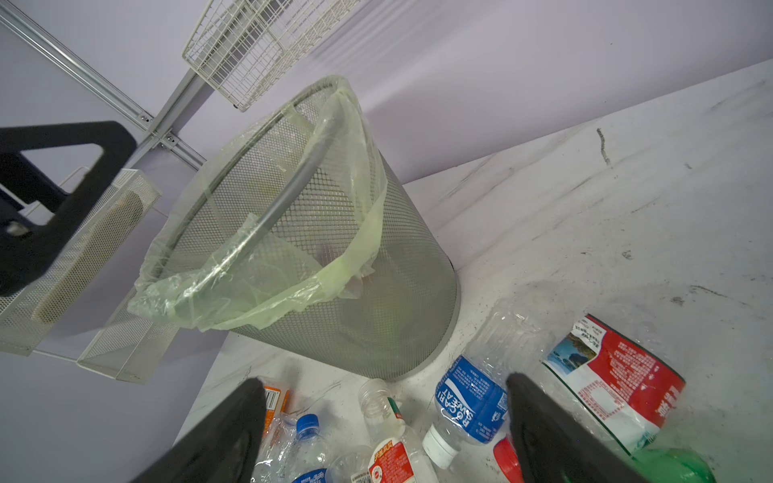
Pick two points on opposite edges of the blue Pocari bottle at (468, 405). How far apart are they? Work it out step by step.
Actual size ≈ 17.1 cm
Endpoints: (430, 458), (530, 321)
Apparent size = sqrt((530 - 430)^2 + (458 - 321)^2) = 170 px
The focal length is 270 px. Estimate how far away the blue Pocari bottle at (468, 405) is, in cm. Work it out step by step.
Distance from the camera = focal length * actual size / apparent size = 270 * 17.1 / 170 = 27.2 cm
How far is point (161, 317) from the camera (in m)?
0.185
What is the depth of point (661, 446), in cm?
21.0
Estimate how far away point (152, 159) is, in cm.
69.1
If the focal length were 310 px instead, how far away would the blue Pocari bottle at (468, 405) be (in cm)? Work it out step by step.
Distance from the camera = focal length * actual size / apparent size = 310 * 17.1 / 170 = 31.2 cm
